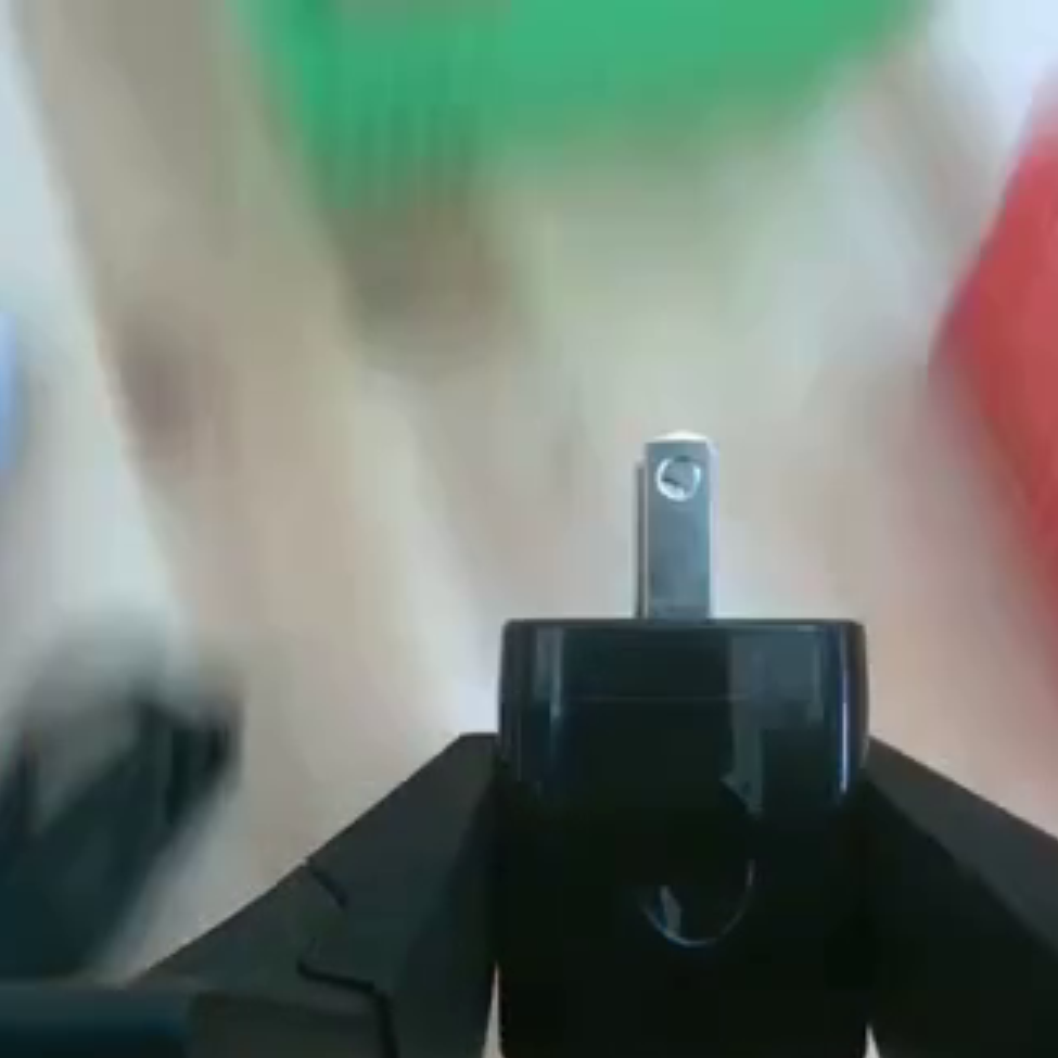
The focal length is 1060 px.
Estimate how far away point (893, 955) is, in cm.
8.7
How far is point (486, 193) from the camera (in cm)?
21.6
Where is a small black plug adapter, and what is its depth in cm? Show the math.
Pixel: (685, 831)
Endpoints: (499, 763), (864, 763)
Size in the image = 864 − 499 = 365 px
Actual size ≈ 3.2 cm
Distance from the camera = focal length × actual size ÷ size in the image = 1060 × 3.2 ÷ 365 = 9.3 cm
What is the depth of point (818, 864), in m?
0.090
